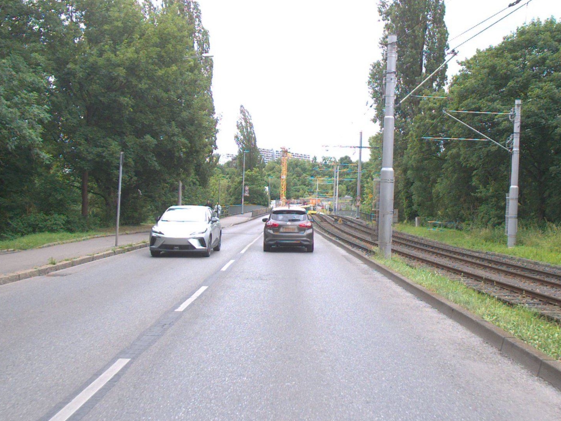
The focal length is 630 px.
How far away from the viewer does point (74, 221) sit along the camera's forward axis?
2962cm

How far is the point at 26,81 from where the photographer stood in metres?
23.6

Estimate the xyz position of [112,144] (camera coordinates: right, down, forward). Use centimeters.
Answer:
(-736, -277, 2792)

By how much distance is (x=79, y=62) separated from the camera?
94.7 feet

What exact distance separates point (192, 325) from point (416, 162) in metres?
49.5

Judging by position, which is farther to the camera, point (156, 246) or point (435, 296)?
point (156, 246)

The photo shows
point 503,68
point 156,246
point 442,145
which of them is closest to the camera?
point 156,246

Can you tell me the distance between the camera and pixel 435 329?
7.97m

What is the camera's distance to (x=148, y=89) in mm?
29239

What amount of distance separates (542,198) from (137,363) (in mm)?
35156

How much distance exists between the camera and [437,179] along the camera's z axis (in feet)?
165

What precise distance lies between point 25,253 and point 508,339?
14.1m

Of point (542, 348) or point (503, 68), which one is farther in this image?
point (503, 68)

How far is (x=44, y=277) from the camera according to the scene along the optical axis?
526 inches

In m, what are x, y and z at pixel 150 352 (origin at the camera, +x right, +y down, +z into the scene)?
(-1.35, 1.41, 6.66)

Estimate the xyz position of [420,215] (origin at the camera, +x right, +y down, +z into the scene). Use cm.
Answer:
(1265, 46, 5655)

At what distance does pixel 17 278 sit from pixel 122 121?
57.7 feet

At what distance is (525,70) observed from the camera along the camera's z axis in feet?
117

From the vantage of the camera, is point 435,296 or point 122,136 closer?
point 435,296

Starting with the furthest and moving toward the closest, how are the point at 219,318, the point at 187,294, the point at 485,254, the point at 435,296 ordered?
the point at 485,254 → the point at 187,294 → the point at 435,296 → the point at 219,318

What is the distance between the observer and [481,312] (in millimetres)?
8786

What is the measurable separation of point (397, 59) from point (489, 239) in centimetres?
1855

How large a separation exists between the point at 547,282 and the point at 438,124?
32515 millimetres
